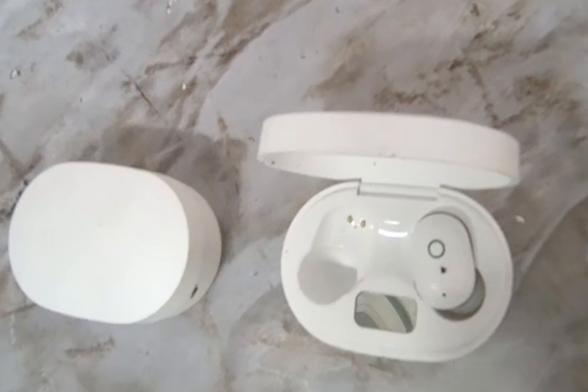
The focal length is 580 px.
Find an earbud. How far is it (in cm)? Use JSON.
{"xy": [443, 253], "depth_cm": 13.5}
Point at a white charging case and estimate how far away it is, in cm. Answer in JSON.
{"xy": [472, 160], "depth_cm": 11.3}
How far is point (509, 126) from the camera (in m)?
0.160
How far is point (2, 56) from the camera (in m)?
0.208
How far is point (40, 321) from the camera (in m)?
0.190
